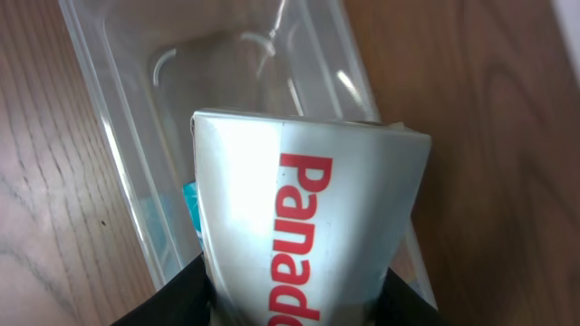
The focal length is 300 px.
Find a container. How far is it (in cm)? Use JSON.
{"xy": [178, 55], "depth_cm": 23.7}
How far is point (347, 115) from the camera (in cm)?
26.5
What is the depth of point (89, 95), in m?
0.222
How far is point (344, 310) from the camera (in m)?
0.068
